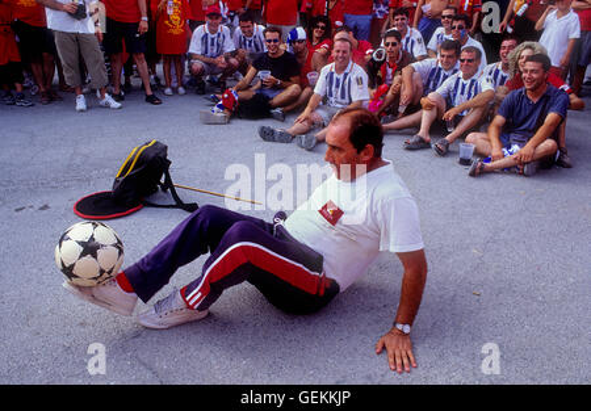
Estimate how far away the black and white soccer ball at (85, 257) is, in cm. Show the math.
Edges: (54, 253), (124, 253)
True span ≈ 31.3 cm
Apparent span = 124 - 54 = 70 px
Focal length ≈ 450 px
Distance from the camera = focal length * true span / apparent span = 450 * 31.3 / 70 = 201.2 cm
